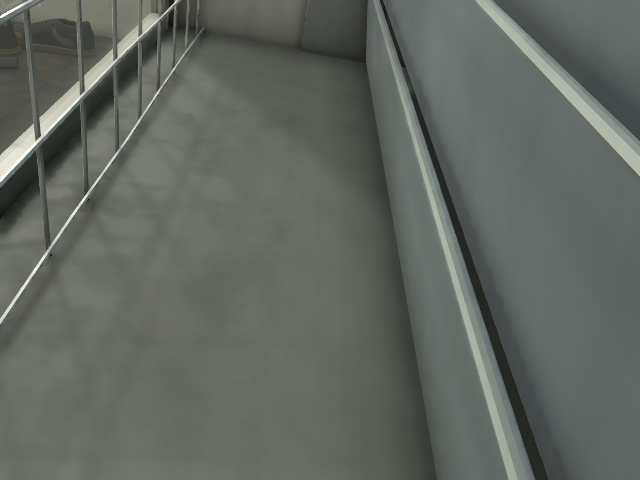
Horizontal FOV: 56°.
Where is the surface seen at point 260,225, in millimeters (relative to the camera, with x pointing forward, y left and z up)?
(340, 33, 8)

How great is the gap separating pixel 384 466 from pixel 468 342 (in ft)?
0.25

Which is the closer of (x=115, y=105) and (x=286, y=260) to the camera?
(x=286, y=260)

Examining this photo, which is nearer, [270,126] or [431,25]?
[431,25]

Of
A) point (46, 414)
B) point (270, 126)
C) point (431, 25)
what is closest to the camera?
point (46, 414)

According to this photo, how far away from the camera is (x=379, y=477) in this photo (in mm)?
216

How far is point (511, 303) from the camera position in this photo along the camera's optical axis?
16.8 cm

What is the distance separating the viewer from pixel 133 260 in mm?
295

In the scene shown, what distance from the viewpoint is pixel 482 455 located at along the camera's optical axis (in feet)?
0.50

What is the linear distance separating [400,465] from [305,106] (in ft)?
1.13

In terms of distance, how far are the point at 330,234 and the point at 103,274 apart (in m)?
0.12

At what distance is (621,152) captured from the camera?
10.4 centimetres

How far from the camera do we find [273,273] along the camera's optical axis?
0.30 metres

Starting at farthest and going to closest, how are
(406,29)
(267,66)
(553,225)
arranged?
(267,66) → (406,29) → (553,225)

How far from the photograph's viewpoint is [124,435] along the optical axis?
0.21 meters

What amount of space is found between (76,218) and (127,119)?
0.13m

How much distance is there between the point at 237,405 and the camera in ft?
0.76

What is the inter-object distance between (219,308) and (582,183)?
189mm

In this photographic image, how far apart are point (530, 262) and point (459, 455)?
65 mm

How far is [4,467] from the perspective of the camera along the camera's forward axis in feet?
0.64

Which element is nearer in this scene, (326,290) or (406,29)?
(326,290)

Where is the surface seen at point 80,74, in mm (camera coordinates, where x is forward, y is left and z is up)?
(293, 116, 80)

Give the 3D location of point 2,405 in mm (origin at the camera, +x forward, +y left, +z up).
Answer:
(214, 112, -59)
